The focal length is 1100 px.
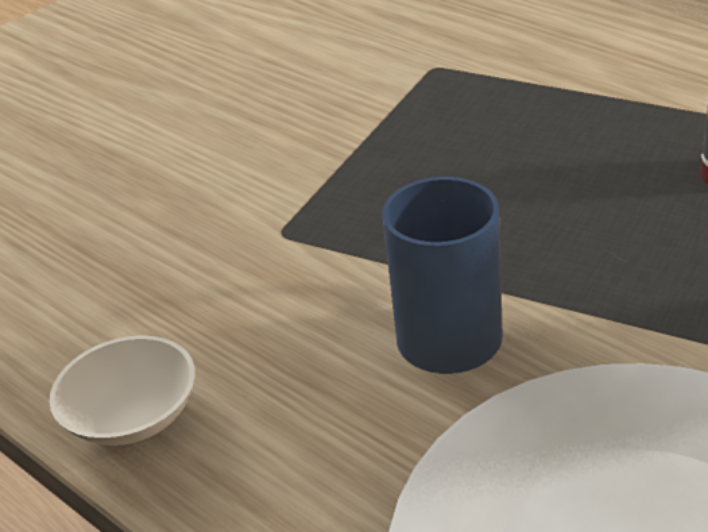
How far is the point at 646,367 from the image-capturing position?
63.1 cm

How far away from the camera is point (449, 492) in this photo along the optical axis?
581 mm

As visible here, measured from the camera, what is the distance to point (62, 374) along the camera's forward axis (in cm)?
66.8

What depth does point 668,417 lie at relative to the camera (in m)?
0.608

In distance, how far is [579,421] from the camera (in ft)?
2.011

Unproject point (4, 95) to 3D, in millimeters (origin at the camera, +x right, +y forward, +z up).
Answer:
(-309, 1008, 151)

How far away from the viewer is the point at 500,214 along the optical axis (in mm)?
791

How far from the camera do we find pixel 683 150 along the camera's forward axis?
83.0 cm

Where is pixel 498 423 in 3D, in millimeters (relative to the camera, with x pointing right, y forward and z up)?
(81, 614, -88)

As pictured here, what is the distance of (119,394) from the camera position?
682 mm

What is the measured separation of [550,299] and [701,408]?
0.137 m
